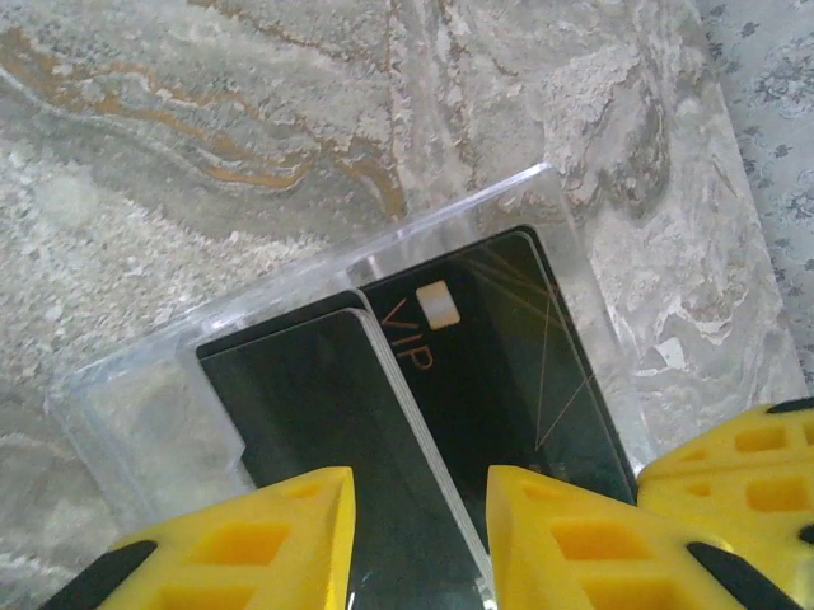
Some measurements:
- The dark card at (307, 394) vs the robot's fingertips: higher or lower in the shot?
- higher
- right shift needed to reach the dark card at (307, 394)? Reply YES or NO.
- NO
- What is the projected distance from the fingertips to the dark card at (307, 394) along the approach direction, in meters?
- 0.018 m
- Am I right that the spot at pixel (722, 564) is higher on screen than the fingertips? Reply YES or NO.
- NO
